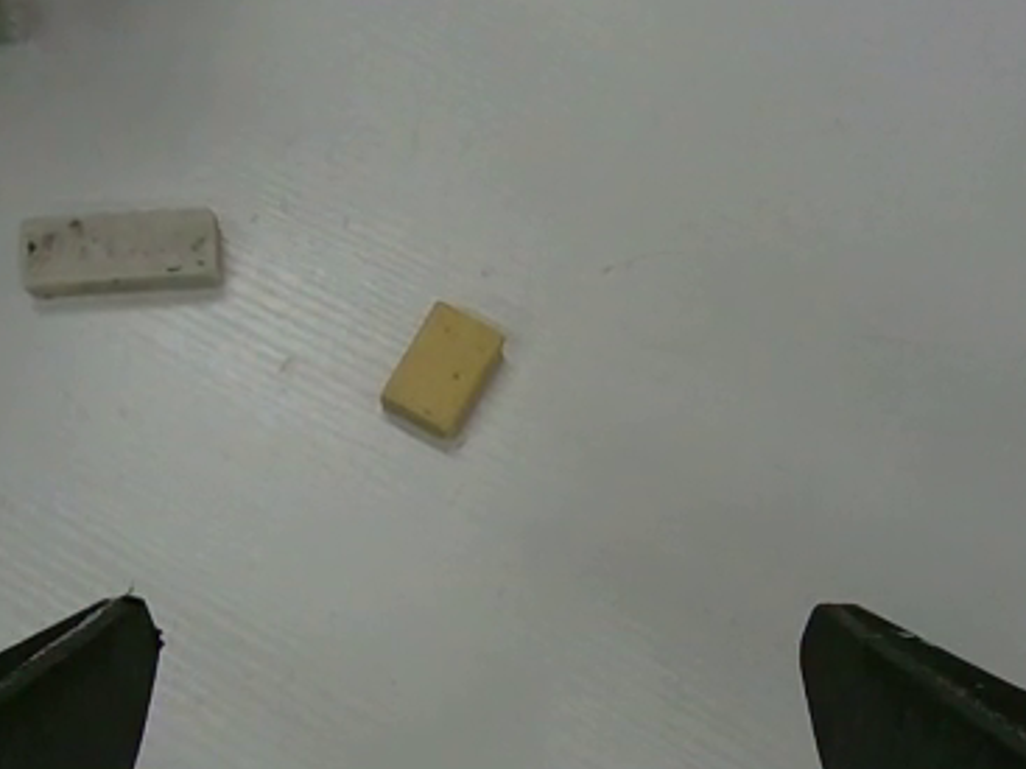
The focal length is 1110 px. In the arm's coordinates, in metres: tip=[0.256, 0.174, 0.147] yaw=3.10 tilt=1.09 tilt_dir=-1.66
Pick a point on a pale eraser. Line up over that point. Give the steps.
Pale eraser: pixel (141, 250)
Spot straight below the gripper: (438, 678)
Gap right in the picture ≈ -0.083 m
Gap up in the picture ≈ 0.117 m
Picture right, in the arm's axes = (cos(yaw), sin(yaw)) = (cos(3.10), sin(3.10)) = (-0.999, 0.042)
Picture up, in the arm's axes = (-sin(yaw), cos(yaw)) = (-0.042, -0.999)
Move = gap right · picture right + gap up · picture up = -0.083 · (-0.999, 0.042) + 0.117 · (-0.042, -0.999) = (0.078, -0.120) m
Target = tip + move = (0.256, 0.174) + (0.078, -0.120) = (0.334, 0.054) m
Distance to move = √(0.078² + (-0.120)²) = 0.143 m
Lined up already (within 0.02 m)? 0.143 ≥ 0.02, so no
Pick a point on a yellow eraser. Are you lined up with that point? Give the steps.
Yellow eraser: pixel (454, 356)
Spot straight below the gripper: (438, 678)
Gap right in the picture ≈ 0.003 m
Gap up in the picture ≈ 0.086 m
Picture right, in the arm's axes = (cos(yaw), sin(yaw)) = (cos(3.10), sin(3.10)) = (-0.999, 0.042)
Picture up, in the arm's axes = (-sin(yaw), cos(yaw)) = (-0.042, -0.999)
Move = gap right · picture right + gap up · picture up = 0.003 · (-0.999, 0.042) + 0.086 · (-0.042, -0.999) = (-0.007, -0.086) m
Target = tip + move = (0.256, 0.174) + (-0.007, -0.086) = (0.249, 0.088) m
Distance to move = √((-0.007)² + (-0.086)²) = 0.086 m
Lined up (within 0.02 m)? 0.086 ≥ 0.02, so no
